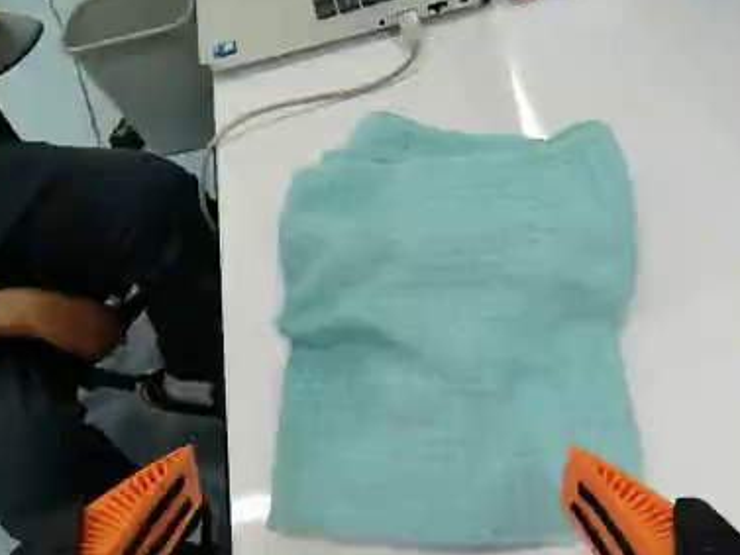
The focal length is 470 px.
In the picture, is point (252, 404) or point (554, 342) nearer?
point (554, 342)

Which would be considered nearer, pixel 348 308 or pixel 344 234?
pixel 348 308

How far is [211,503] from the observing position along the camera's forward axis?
3.024 ft

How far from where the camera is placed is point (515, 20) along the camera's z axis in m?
0.385

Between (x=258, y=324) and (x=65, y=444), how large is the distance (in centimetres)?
40.2

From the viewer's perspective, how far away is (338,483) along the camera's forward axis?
188 mm

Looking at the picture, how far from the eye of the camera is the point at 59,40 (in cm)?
207.7

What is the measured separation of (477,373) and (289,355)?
0.093 meters

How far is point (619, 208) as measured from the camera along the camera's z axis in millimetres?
245

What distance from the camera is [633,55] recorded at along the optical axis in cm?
34.6

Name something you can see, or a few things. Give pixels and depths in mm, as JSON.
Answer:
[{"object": "towel", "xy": [452, 340], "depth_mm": 209}]

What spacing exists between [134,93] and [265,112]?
1.252 metres

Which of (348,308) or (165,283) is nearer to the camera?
(348,308)

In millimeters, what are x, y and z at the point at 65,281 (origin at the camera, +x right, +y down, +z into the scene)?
(-389, 7, 609)

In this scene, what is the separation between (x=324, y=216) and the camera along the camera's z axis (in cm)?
27.7

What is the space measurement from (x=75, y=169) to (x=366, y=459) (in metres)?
0.567

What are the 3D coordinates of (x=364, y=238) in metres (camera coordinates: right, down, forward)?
(-0.003, -0.020, 0.257)

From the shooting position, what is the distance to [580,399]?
19.8 cm
